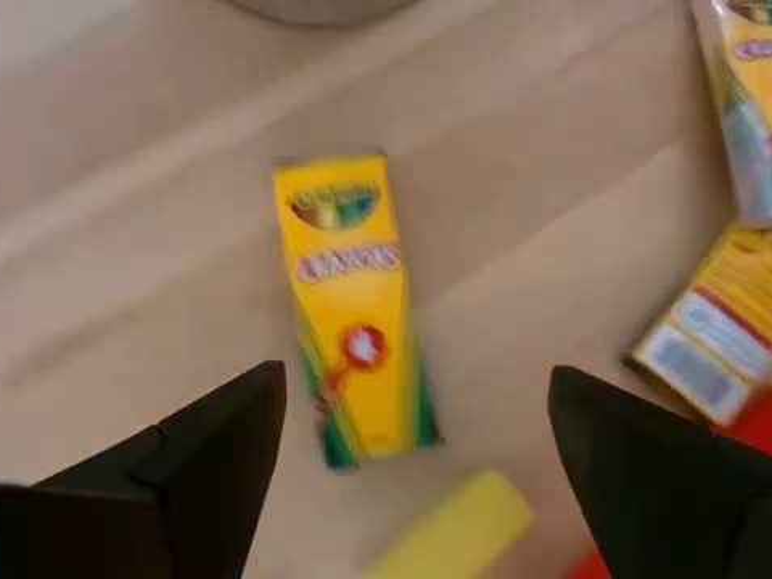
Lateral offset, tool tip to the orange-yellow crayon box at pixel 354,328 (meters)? Left 0.014 meters.
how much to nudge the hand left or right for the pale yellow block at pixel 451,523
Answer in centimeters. Right 1.8 centimeters.
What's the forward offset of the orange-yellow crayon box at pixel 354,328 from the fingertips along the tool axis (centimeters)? 5.7 centimeters.
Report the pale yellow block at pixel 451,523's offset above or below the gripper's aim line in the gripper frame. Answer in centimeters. Down 7.3 centimeters.
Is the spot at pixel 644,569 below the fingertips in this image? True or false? True.
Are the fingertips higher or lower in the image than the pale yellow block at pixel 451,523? Higher.
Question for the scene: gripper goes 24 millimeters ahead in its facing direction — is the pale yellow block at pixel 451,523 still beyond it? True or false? True.
